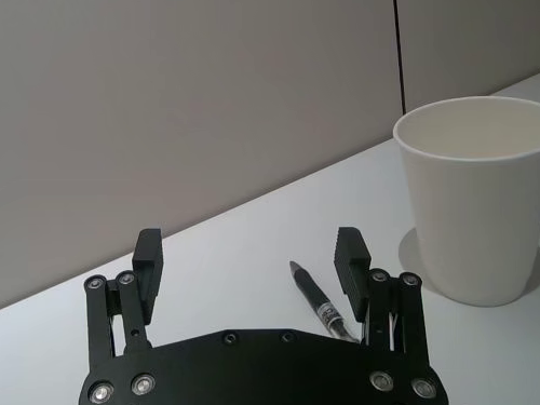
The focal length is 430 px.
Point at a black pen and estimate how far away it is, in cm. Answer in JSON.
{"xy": [315, 297], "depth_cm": 28.8}
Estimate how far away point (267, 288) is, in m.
0.32
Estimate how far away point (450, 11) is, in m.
0.48
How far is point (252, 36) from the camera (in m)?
0.39
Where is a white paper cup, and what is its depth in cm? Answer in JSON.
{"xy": [453, 174], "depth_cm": 21.7}
